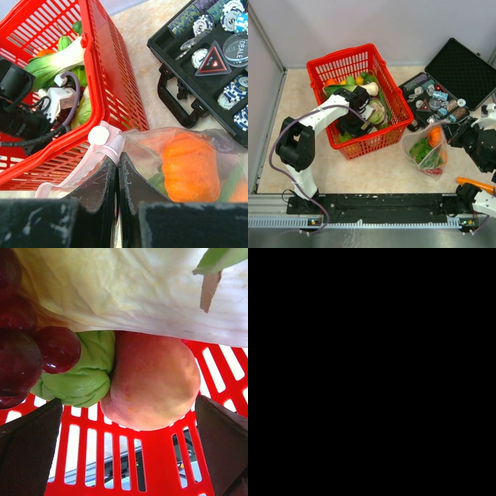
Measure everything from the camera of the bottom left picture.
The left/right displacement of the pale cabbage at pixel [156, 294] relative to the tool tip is 0.9 cm right.
